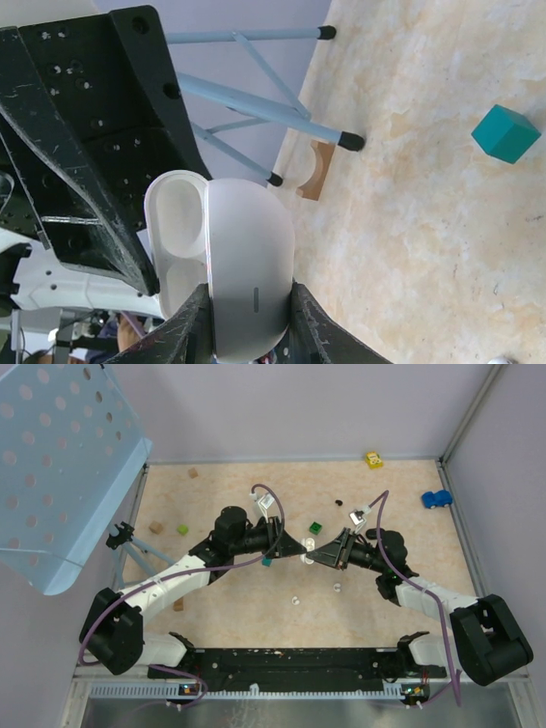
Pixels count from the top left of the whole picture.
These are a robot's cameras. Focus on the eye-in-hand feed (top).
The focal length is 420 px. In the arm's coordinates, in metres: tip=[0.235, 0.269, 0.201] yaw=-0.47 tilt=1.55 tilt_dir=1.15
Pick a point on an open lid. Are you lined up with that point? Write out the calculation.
Open lid: pixel (175, 217)
Spot straight below the gripper: (254, 291)
Gap right in the picture ≈ 0.016 m (measured in the arm's xy plane; from this camera angle, the point appears left of the landing spot)
Gap up in the picture ≈ 0.011 m
Picture right, in the arm's axes = (cos(yaw), sin(yaw)) = (cos(-0.47), sin(-0.47)) = (0.892, -0.453)
Picture up, in the arm's axes = (-sin(yaw), cos(yaw)) = (0.453, 0.892)
Move = gap right × picture right + gap up × picture up = 0.016 × (0.892, -0.453) + 0.011 × (0.453, 0.892) = (0.019, 0.003) m
Target = tip + move = (0.235, 0.269) + (0.019, 0.003) = (0.254, 0.272) m
Distance to move = √(0.019² + 0.003²) = 0.019 m
Lined up (within 0.02 m)? 0.019 < 0.02, so yes
